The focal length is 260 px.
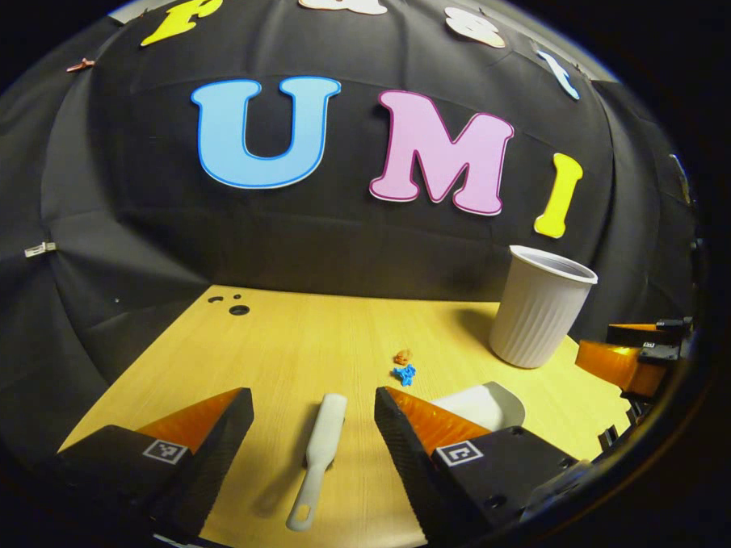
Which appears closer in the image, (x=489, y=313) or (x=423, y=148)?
(x=423, y=148)

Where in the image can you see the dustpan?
(481, 403)

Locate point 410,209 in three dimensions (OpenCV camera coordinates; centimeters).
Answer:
(11.2, -17.2, 59.3)

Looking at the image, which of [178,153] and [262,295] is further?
[262,295]

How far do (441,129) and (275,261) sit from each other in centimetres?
55.0

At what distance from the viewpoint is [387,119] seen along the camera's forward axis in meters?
0.468

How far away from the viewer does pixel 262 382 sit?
0.369 meters

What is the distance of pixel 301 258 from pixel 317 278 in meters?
0.073

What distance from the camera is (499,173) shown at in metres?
0.563

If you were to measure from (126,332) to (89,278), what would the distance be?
20.1 cm

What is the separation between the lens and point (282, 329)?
525mm

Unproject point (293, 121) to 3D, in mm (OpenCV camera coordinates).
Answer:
(-128, -358, 430)

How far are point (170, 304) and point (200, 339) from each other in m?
0.288

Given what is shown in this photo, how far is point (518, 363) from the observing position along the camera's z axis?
0.473m

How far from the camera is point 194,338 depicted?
0.429m

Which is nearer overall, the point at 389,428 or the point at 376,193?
the point at 389,428

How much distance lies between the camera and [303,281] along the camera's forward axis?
0.658 meters

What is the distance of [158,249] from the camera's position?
51.7cm

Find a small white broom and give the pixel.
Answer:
[317, 456]

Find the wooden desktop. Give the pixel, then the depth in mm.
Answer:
[279,343], 476 mm
